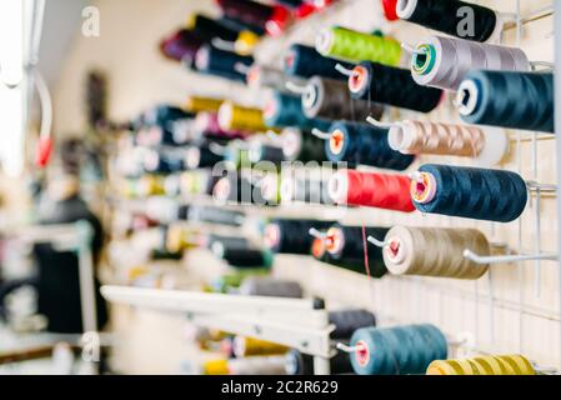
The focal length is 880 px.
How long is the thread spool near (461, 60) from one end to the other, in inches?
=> 4.2
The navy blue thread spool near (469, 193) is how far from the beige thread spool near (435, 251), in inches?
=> 3.5
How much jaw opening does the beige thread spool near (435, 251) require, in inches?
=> 1.8
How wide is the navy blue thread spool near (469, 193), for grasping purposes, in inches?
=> 1.8
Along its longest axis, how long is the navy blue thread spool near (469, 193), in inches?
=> 4.2
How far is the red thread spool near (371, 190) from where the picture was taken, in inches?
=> 36.6
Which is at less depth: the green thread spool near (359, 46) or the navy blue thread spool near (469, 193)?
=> navy blue thread spool
